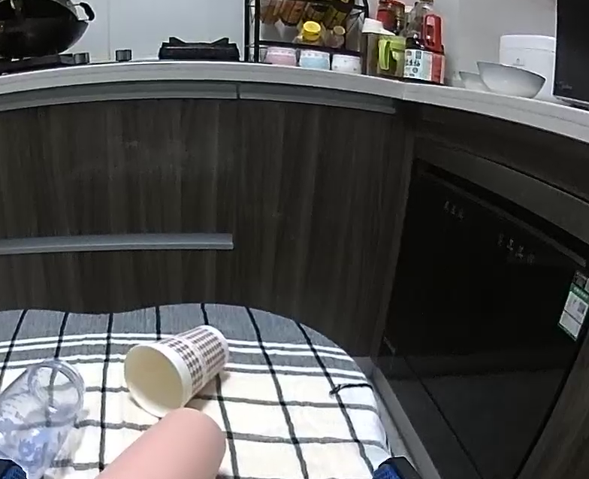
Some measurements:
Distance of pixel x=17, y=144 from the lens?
882 mm
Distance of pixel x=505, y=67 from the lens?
857 mm
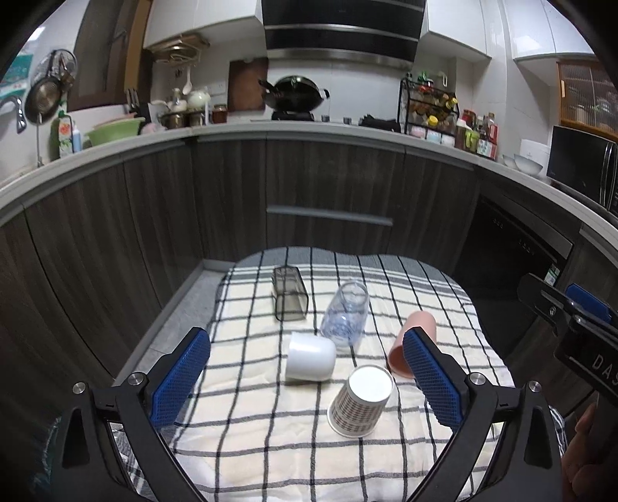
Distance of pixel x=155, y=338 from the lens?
879 mm
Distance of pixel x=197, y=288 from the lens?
1215 mm
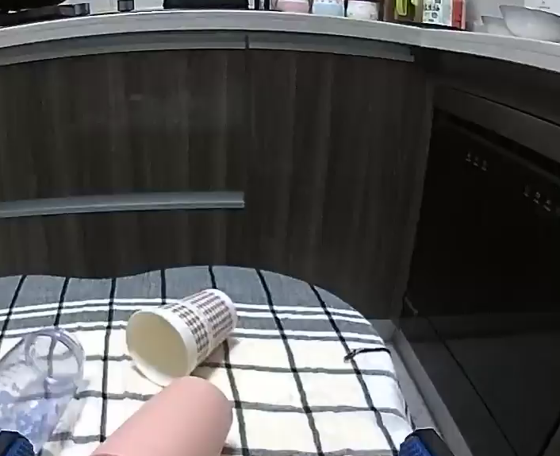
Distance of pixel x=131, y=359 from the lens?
444 mm
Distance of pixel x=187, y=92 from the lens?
970 mm
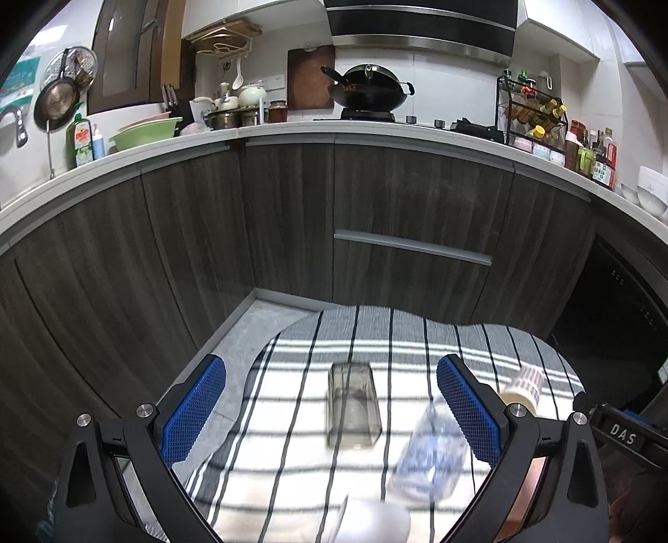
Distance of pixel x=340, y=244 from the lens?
958 mm
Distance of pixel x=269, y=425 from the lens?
287 mm
